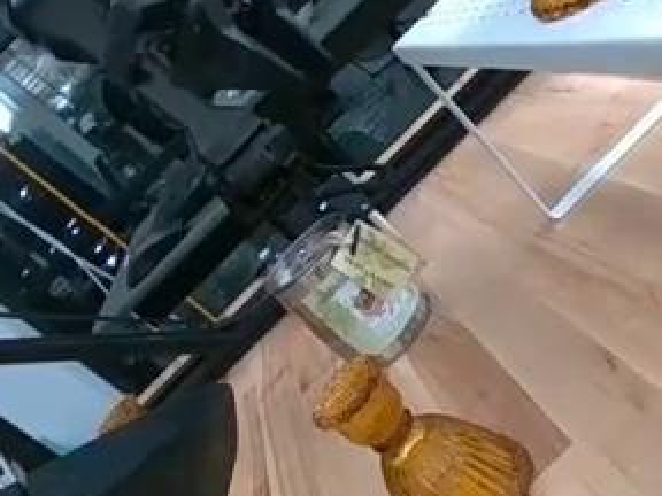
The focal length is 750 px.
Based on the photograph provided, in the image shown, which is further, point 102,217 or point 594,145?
point 102,217

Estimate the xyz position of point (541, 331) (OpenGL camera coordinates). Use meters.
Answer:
(0.119, -0.047, -0.410)

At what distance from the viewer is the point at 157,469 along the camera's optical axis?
8.3cm

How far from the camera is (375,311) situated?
509 mm

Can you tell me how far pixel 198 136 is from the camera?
721 mm

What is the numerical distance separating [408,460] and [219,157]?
452mm

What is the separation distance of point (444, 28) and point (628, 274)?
161 millimetres

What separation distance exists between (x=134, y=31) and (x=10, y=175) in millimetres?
3339

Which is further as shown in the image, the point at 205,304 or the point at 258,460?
the point at 205,304

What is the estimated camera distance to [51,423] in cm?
331.8

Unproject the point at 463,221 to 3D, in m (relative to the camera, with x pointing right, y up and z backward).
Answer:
(0.109, 0.021, -0.605)

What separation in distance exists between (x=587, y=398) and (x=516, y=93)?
18.18 inches

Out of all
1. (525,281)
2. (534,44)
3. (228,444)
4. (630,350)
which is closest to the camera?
(228,444)

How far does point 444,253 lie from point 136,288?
688 mm

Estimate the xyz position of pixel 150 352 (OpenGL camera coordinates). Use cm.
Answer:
(-17.7, -10.6, -77.3)

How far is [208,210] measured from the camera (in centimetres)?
117.0

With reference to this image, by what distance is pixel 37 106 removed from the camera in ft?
11.362

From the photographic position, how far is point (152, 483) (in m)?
0.083

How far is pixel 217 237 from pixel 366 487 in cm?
75.4

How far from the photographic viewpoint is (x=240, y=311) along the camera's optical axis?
81.8 cm

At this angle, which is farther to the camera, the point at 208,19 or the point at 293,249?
the point at 293,249

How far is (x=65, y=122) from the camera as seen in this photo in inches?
137.54

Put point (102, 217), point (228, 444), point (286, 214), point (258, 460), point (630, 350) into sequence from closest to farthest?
point (228, 444) → point (630, 350) → point (258, 460) → point (286, 214) → point (102, 217)
